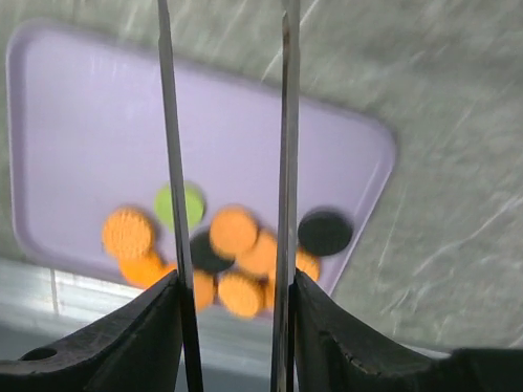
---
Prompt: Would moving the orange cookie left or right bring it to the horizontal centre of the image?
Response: Right.

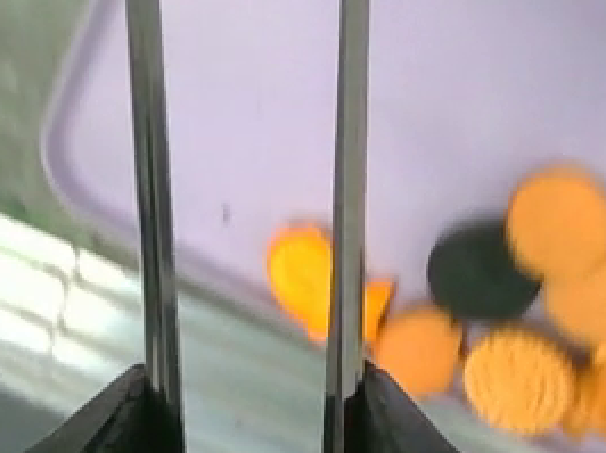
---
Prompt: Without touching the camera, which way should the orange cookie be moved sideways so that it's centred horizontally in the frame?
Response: Left.

